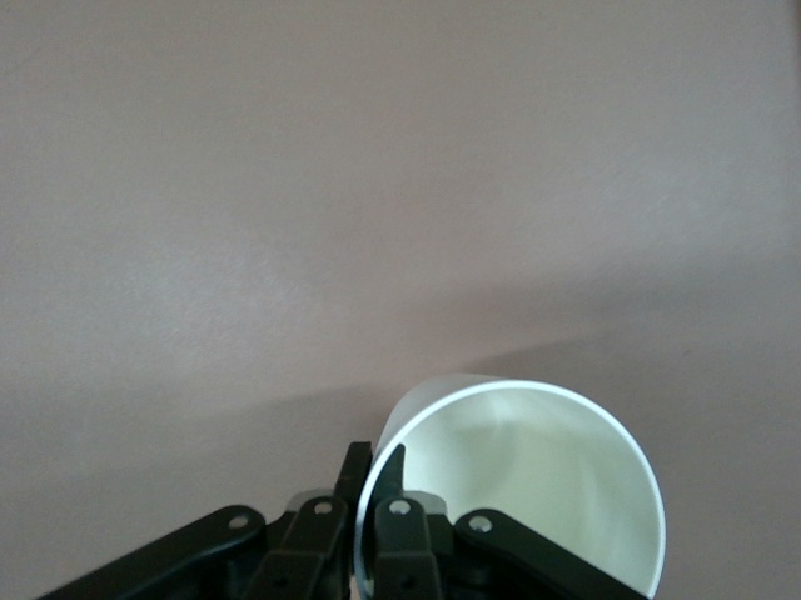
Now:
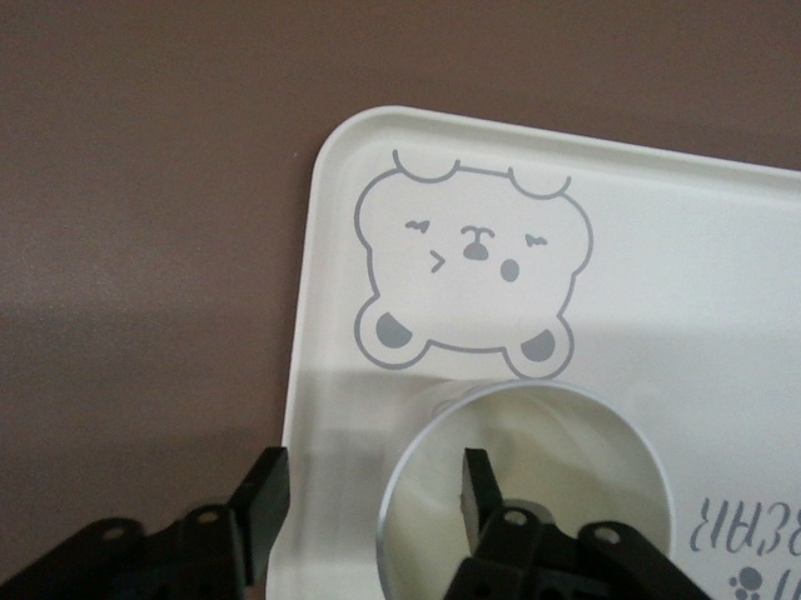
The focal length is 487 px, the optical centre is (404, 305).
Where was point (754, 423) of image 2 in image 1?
out of view
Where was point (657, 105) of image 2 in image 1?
out of view
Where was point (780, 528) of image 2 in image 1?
out of view
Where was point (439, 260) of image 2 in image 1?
out of view
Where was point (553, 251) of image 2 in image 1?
out of view
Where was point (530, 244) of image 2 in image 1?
out of view
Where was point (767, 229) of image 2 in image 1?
out of view
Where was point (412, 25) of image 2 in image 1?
out of view
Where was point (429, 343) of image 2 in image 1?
out of view
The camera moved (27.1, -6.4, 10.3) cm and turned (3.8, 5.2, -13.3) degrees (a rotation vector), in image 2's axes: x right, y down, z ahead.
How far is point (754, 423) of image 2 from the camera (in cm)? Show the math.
In image 1: out of view, so can't triangulate
Depth by eye ≈ 22.0 cm
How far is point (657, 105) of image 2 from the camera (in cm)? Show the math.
In image 1: out of view, so can't triangulate
Depth by eye ≈ 22.3 cm
